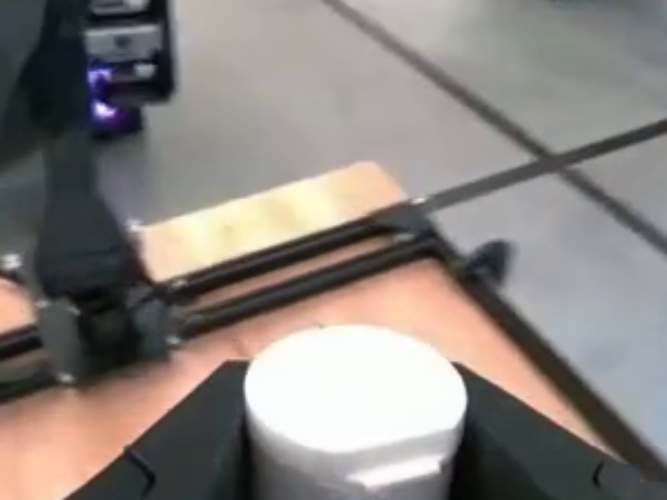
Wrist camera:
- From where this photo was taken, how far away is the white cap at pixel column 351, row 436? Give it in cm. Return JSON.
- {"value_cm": 7.9}
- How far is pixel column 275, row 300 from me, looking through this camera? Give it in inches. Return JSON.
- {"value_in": 29.9}
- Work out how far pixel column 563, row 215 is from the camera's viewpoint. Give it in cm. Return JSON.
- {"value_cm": 226.6}
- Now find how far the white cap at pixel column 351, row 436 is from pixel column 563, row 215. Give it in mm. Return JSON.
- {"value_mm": 2297}
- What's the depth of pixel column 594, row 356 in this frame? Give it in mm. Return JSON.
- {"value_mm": 1843}
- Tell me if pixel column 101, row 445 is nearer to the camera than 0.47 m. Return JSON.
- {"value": false}
